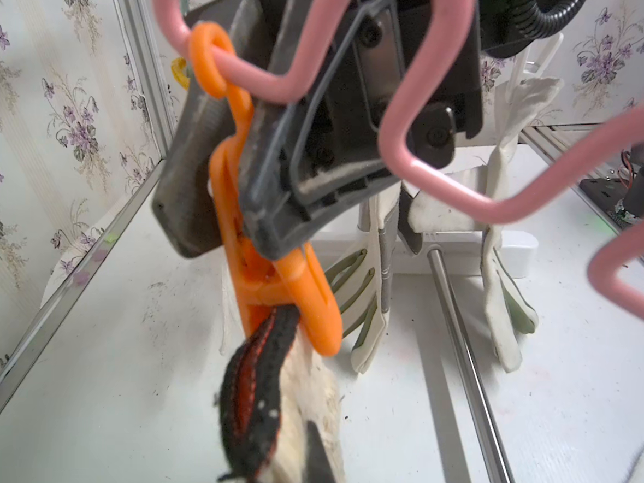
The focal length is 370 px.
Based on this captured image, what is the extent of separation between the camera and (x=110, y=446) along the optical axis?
12.32 inches

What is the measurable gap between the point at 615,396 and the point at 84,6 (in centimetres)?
80.8

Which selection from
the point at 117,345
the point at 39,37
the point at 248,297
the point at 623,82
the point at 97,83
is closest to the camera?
the point at 248,297

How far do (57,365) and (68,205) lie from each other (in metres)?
0.243

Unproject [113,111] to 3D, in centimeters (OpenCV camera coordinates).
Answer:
(-37.2, -21.7, 61.6)

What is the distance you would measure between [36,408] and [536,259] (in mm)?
579

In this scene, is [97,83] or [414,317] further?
[97,83]

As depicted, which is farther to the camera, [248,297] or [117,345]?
[117,345]

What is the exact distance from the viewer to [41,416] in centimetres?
33.2

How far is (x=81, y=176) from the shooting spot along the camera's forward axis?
1.772ft

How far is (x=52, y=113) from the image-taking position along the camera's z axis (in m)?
0.481

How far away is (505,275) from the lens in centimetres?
38.4

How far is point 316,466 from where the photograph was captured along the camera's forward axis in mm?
77

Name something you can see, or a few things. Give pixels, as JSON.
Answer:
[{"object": "dirty cream glove", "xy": [313, 396]}, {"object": "orange clip", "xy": [279, 283]}]

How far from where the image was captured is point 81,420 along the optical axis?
1.079 ft

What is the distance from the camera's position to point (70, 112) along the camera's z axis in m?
0.516

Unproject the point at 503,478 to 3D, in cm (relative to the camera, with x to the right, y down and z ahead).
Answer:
(13.7, 16.9, 29.9)

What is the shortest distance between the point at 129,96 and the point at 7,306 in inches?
16.59
